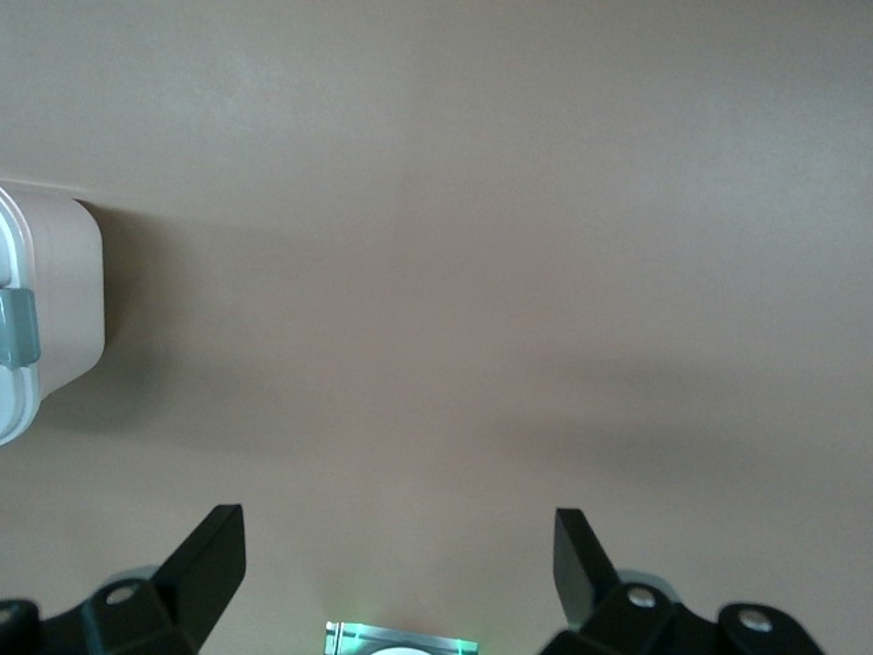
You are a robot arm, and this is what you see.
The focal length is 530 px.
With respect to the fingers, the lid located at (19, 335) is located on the left.
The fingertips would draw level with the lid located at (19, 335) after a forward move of 0.27 m.
